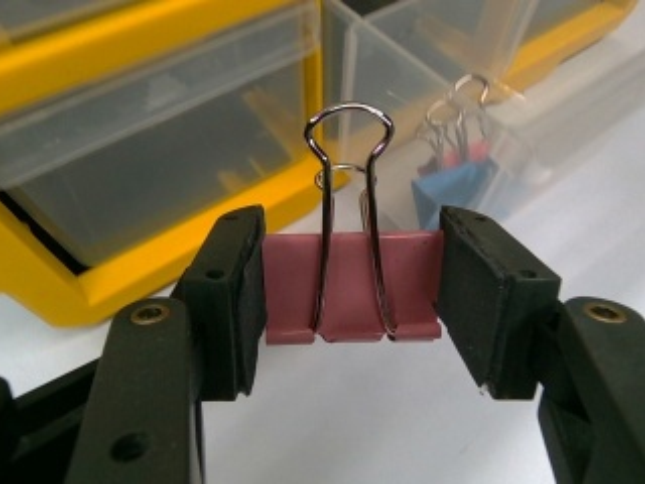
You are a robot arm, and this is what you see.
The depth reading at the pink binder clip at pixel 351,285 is 0.094 m.
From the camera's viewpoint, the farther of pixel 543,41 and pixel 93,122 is pixel 543,41.
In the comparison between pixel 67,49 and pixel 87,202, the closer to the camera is pixel 67,49.
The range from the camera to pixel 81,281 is 0.176 m.
